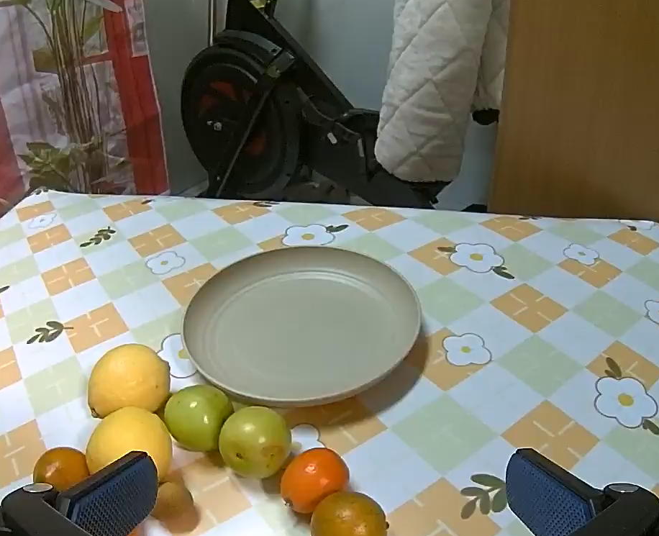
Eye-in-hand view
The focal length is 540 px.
1. What distance separates the tan plate near 301,323 from the camera?
0.459 m
2. What's the z-distance of the checked tablecloth near 537,402 from the camera?
0.380 m
3. how much further is the exercise bike near 256,114 than the surface at 564,224 from the cam
0.784 m
